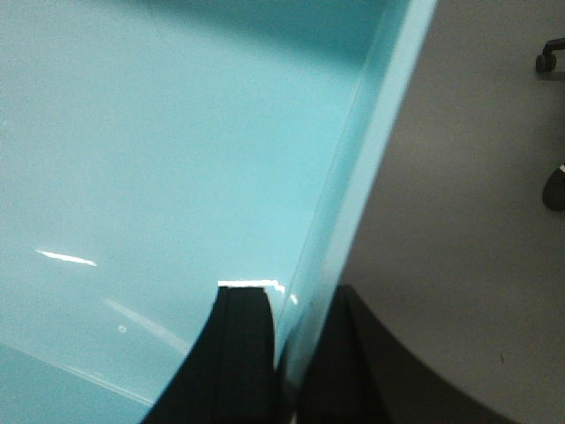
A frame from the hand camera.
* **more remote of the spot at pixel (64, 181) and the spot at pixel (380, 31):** the spot at pixel (64, 181)
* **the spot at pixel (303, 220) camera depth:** 19.0 centimeters
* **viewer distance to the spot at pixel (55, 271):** 20.2 centimeters
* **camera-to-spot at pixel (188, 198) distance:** 19.0 centimeters
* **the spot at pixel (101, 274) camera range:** 19.7 centimeters
